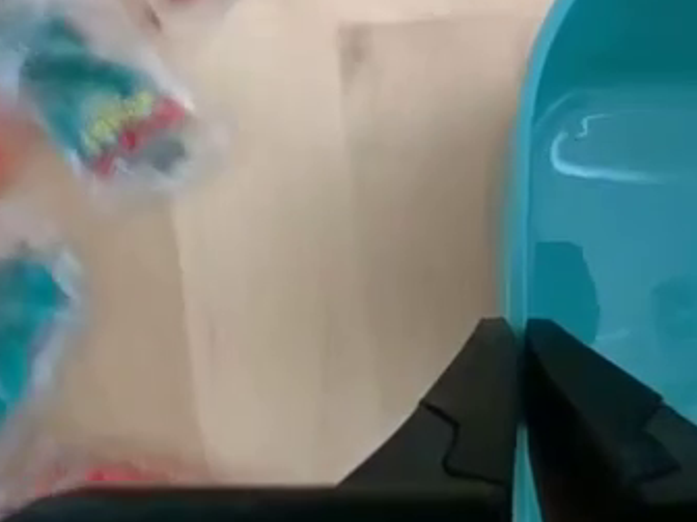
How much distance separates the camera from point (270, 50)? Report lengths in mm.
174 mm
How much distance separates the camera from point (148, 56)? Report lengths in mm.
173 mm
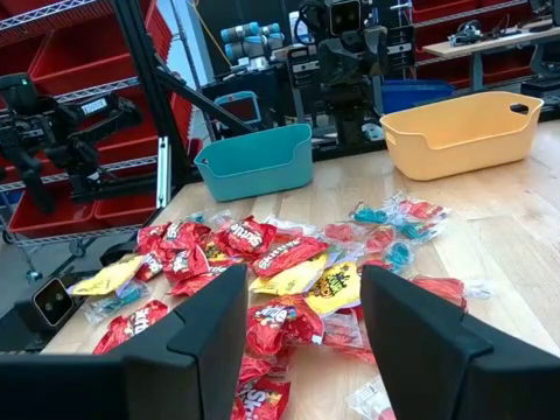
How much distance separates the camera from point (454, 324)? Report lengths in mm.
70 mm
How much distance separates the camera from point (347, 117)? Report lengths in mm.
712 mm
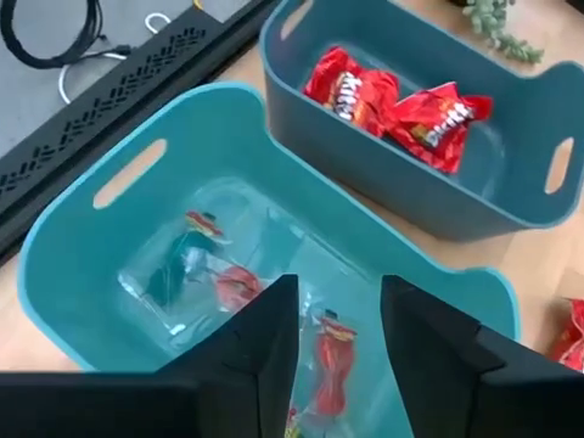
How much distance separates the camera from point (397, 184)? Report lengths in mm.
235 mm
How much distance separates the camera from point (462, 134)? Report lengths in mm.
286 mm
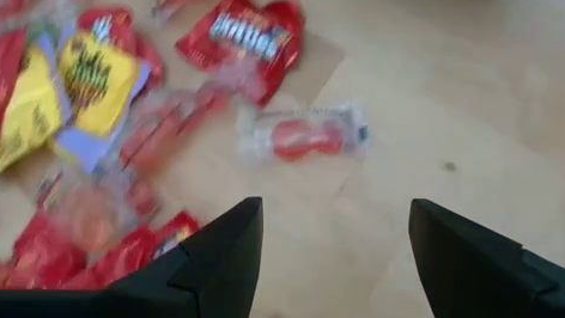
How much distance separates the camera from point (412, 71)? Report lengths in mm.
243 mm
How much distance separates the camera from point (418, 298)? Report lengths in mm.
205 mm
